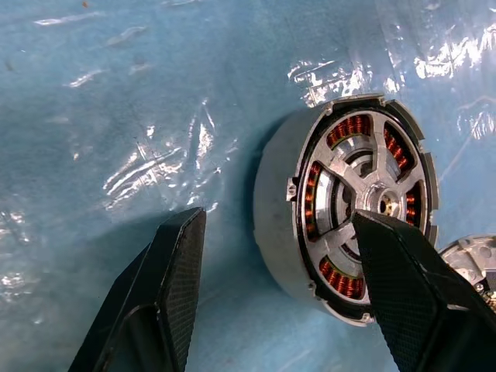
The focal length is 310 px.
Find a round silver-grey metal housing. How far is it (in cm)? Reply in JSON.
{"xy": [345, 155], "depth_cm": 12.0}
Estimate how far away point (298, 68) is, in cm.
14.4
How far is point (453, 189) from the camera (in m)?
0.232
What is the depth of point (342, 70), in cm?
16.1
